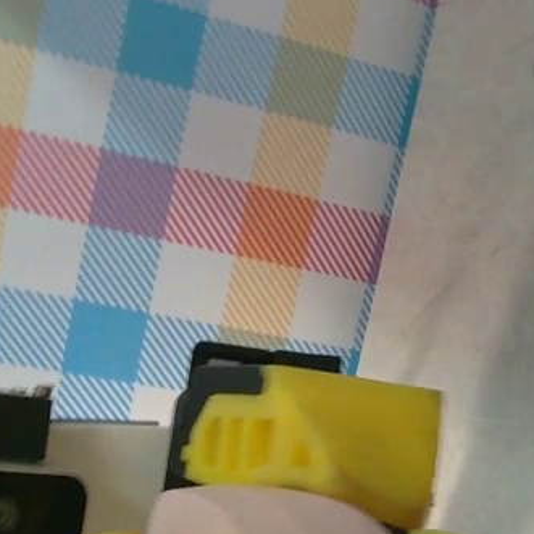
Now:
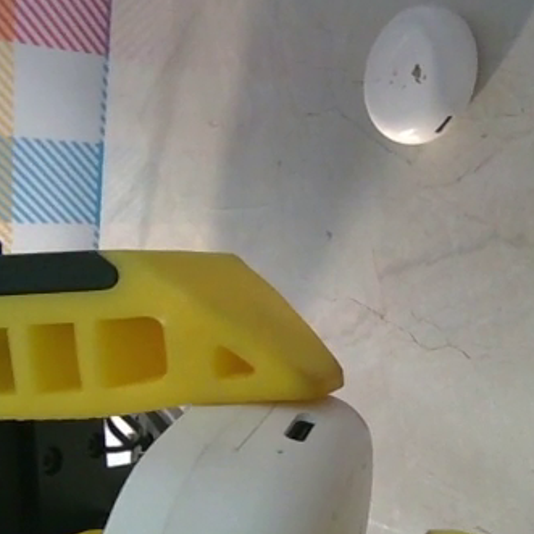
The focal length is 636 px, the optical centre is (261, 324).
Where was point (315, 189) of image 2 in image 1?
out of view
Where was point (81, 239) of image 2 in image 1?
hidden
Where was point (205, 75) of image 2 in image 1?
[473, 311]
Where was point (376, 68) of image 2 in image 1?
out of view
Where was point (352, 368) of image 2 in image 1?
out of view
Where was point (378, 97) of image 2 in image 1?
out of view
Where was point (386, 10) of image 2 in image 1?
out of view
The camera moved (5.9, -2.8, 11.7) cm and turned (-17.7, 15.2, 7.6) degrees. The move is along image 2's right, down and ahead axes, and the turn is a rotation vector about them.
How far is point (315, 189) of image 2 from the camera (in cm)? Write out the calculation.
Match in image 1: out of view, so can't triangulate
Depth by eye ≈ 32.1 cm
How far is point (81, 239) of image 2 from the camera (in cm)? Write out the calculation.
Match in image 1: hidden, so can't triangulate
Depth by eye ≈ 69.7 cm
